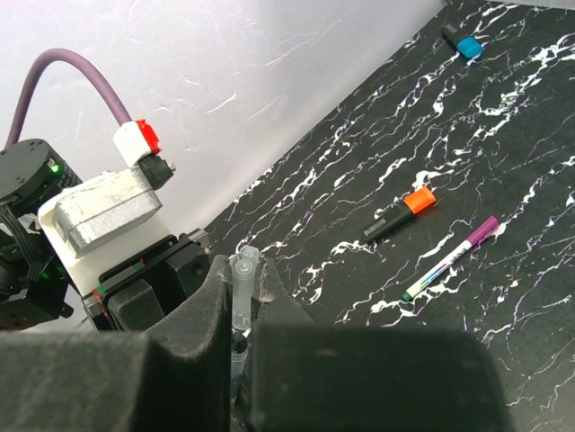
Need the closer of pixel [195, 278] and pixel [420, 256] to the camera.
Pixel [195, 278], by the look of it.

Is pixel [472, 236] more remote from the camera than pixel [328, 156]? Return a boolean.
False

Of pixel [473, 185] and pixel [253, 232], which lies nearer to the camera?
Pixel [473, 185], I think.

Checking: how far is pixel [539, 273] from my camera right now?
Its depth is about 0.419 metres.

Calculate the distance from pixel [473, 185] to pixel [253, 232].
0.336 metres

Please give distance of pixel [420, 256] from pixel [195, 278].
My estimate is 0.348 metres.

